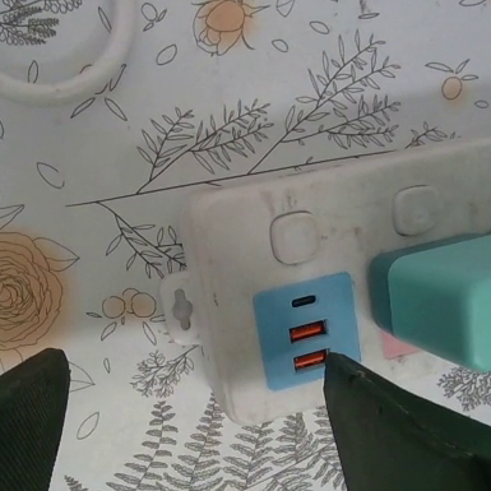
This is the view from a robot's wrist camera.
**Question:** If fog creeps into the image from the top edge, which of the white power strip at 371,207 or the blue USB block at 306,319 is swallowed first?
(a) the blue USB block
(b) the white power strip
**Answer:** (b)

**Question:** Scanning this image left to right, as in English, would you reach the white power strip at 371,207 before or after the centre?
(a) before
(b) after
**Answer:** (b)

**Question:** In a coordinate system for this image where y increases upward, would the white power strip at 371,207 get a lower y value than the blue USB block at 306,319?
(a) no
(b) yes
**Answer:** (a)

